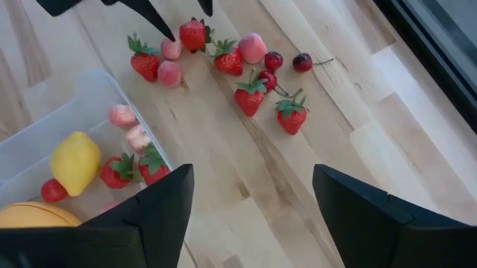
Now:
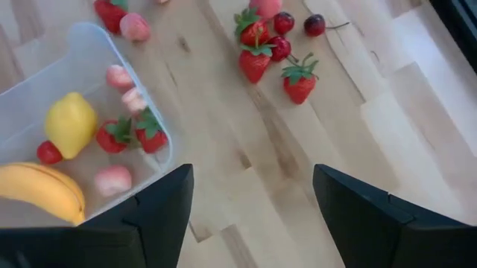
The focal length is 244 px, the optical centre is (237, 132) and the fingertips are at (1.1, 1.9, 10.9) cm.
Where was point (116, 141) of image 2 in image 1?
[120, 176]
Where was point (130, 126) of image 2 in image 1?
[133, 162]
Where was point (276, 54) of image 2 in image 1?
[267, 87]
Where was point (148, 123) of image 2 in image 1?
[151, 159]
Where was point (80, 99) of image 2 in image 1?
[85, 137]
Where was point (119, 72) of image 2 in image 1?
[123, 111]
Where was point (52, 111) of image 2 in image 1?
[58, 150]
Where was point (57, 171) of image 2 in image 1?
[60, 209]
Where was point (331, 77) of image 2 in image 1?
[320, 108]
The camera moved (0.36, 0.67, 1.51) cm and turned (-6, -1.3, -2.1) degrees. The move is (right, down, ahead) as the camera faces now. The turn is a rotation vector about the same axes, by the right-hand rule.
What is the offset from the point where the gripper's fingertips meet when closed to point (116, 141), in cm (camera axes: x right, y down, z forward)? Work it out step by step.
Match in image 1: (120, 176)
Lens distortion: small
With the camera's turn undone = (120, 176) rotated by (6, 1.3, 2.1) degrees = (127, 146)
Disparity in x = 127 − 116 = 11 px
Pixels from centre = 127 − 237 = -110 px
Depth = (focal length × move right − pixels from centre × move ahead) ÷ disparity = (244 × 0.36 − (-110) × 1.51) ÷ 11 = (87.84 − (-166.1)) ÷ 11 = 253.94 ÷ 11 = 23.1 cm
Right of the camera = (x − centre x) × depth ÷ focal length = (116 − 237) × 23.1 ÷ 244 = -11.5 cm
Down from the camera = (y − centre y) × depth ÷ focal length = (141 − 132) × 23.1 ÷ 244 = 0.9 cm
Offset = (right, down, depth) − fingertips = (-11.5, 0.9, 23.1) − (1.1, 1.9, 10.9) = (-12.6, -1.0, 12.2) cm
Between the fingers? no
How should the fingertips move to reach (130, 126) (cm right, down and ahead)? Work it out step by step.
Match in image 1: (133, 162)
Lens distortion: small, but the shift is too small to rely on once the turn is undone
Depth by eye ≈ 25.8 cm
Right of the camera = (x − centre x) × depth ÷ focal length = (130 − 237) × 25.8 ÷ 244 = -11.3 cm
Down from the camera = (y − centre y) × depth ÷ focal length = (126 − 132) × 25.8 ÷ 244 = -0.6 cm
Offset = (right, down, depth) − fingertips = (-11.3, -0.6, 25.8) − (1.1, 1.9, 10.9) = (-12.4, -2.5, 14.9) cm
Between the fingers? no
